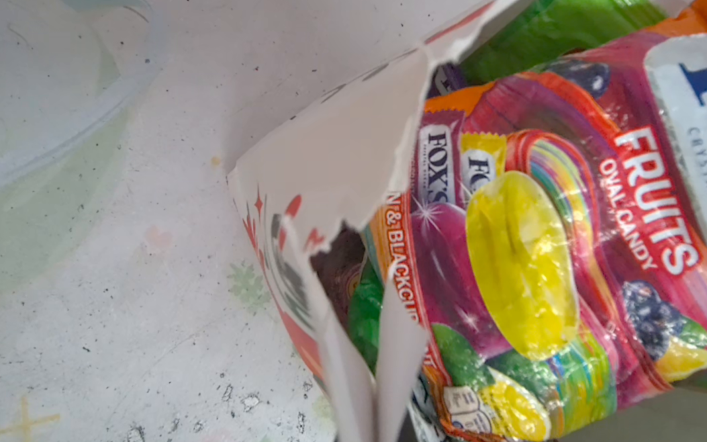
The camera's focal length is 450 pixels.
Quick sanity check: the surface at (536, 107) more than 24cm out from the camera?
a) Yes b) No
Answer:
b
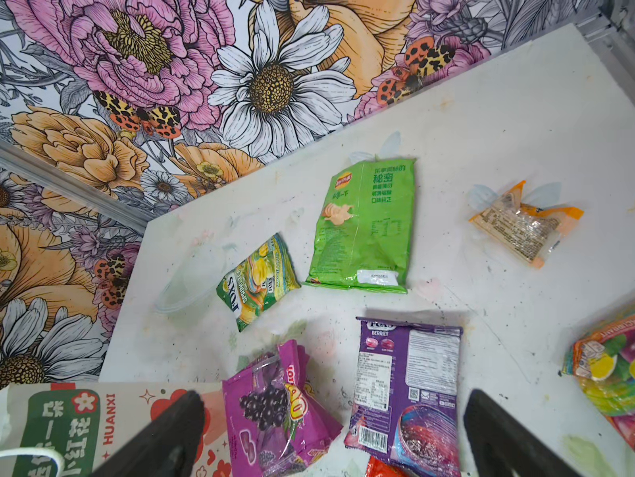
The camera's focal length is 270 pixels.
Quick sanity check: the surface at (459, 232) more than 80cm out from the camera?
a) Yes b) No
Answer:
b
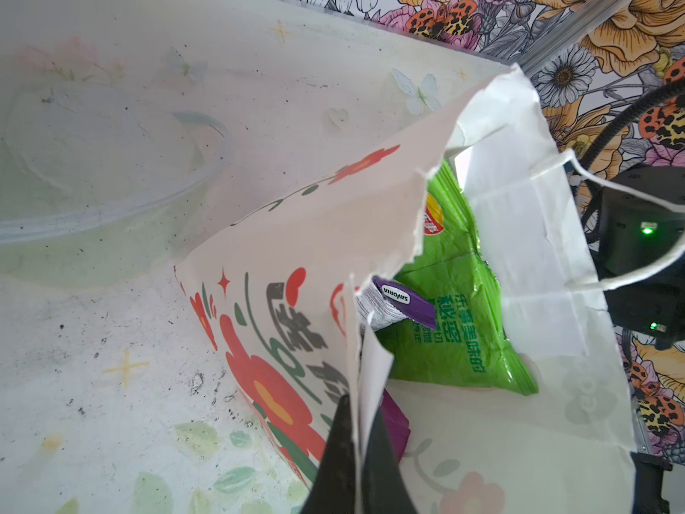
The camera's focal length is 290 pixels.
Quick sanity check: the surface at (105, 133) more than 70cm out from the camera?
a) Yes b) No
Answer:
b
